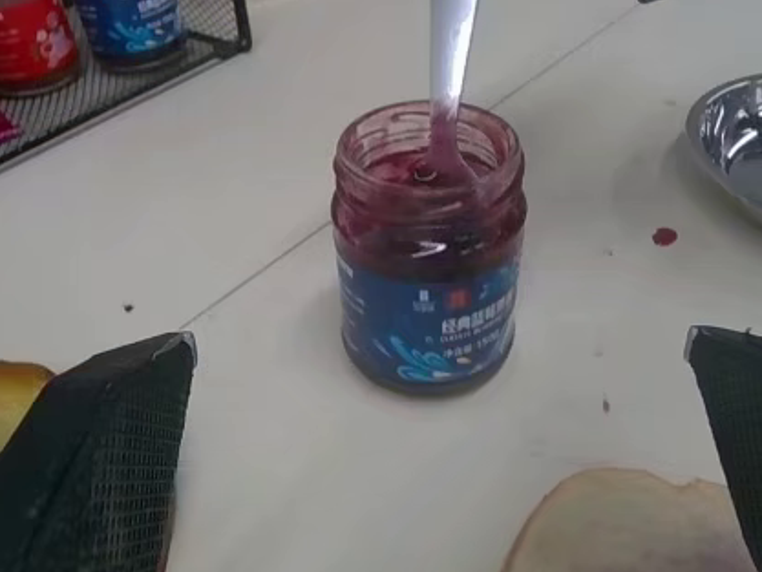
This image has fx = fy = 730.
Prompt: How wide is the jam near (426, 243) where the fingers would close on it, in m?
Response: Roughly 0.053 m

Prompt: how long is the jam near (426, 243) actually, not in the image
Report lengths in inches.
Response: Roughly 3.5 in

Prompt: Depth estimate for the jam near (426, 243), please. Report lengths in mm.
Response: Roughly 200 mm

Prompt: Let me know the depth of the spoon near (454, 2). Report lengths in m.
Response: Roughly 0.201 m

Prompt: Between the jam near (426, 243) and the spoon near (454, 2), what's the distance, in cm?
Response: Roughly 6.8 cm

